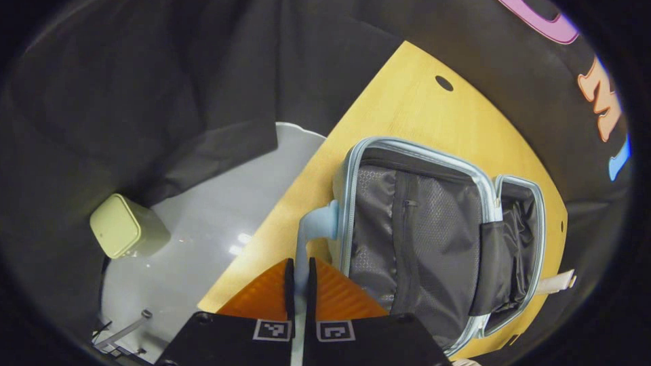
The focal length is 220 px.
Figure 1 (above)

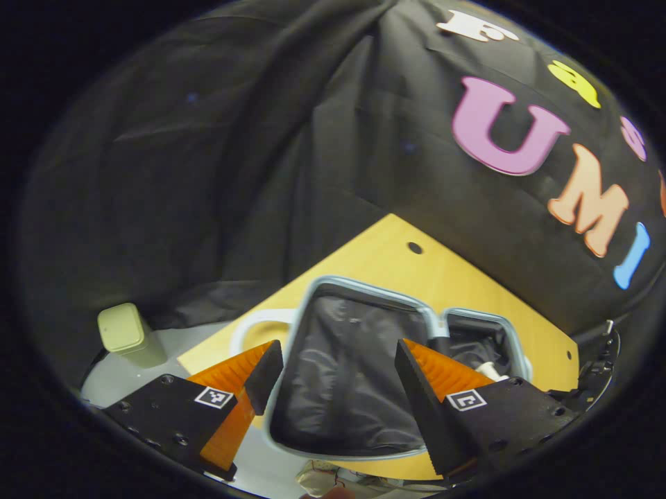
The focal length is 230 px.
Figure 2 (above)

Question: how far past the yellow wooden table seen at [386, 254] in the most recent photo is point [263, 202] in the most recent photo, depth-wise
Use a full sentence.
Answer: From the camera, point [263, 202] in the most recent photo is more distant than the yellow wooden table seen at [386, 254] in the most recent photo by 6.3 in.

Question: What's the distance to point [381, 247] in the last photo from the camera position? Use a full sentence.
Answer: The camera depth at point [381, 247] in the last photo is 23.1 in.

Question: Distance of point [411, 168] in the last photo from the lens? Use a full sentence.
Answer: The camera depth at point [411, 168] in the last photo is 24.7 in.

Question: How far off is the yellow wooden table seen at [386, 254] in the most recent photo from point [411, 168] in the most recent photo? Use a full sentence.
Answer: A string stretched from point [411, 168] in the most recent photo to the yellow wooden table seen at [386, 254] in the most recent photo would measure 12.9 in.

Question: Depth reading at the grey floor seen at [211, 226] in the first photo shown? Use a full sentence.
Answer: As far as I can tell, the grey floor seen at [211, 226] in the first photo shown is 30.3 in from the camera.

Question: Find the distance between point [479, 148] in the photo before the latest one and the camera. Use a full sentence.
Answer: The camera depth at point [479, 148] in the photo before the latest one is 14.9 in.

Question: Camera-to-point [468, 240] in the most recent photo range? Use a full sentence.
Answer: Measured from the camera, point [468, 240] in the most recent photo is 24.3 in away.

